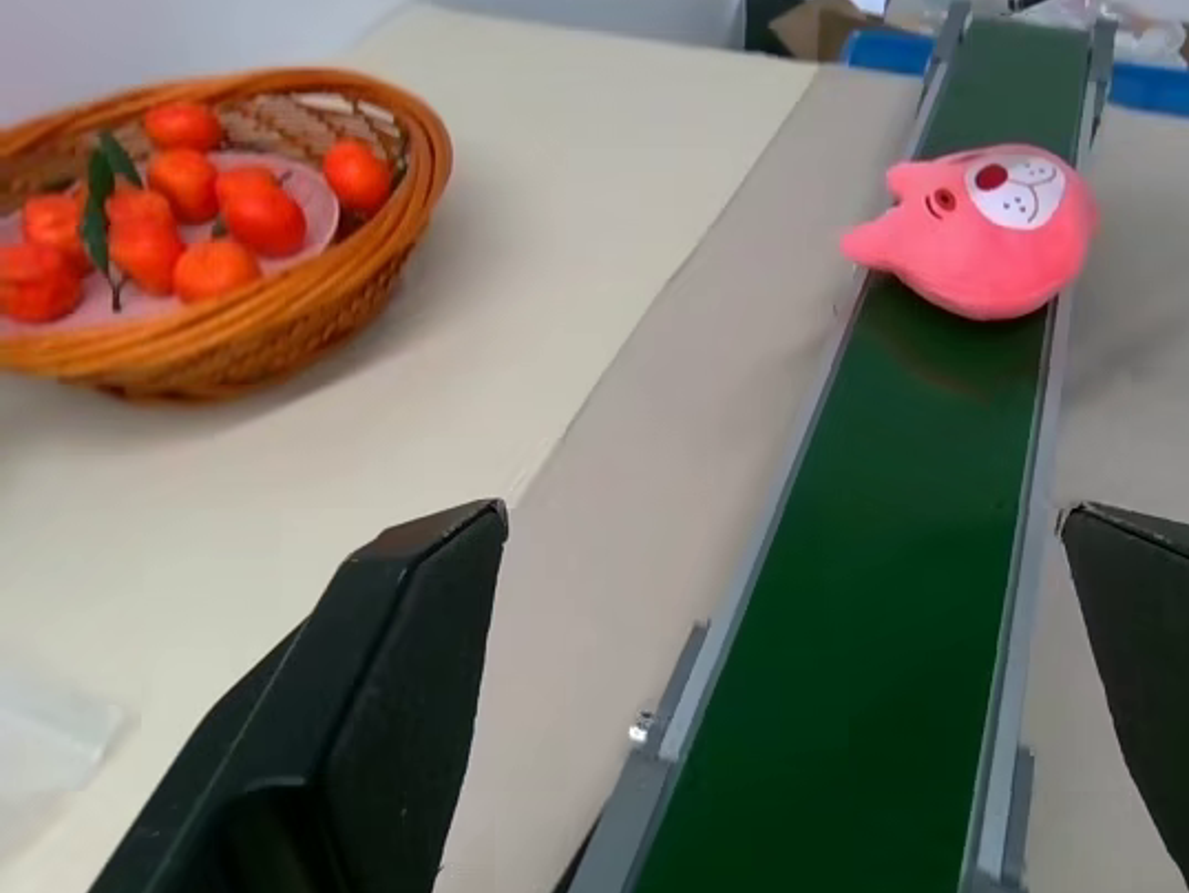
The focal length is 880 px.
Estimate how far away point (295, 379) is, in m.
0.449
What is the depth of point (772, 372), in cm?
43.7
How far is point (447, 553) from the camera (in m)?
0.083
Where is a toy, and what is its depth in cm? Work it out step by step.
Position in the image: (986, 228)
Endpoints: (889, 173), (1076, 273)
Size in the image = √((1076 − 889)² + (273 − 173)²) = 212 px
Real size ≈ 9.2 cm
Distance = focal length × real size / size in the image = 880 × 9.2 / 212 = 38.2 cm
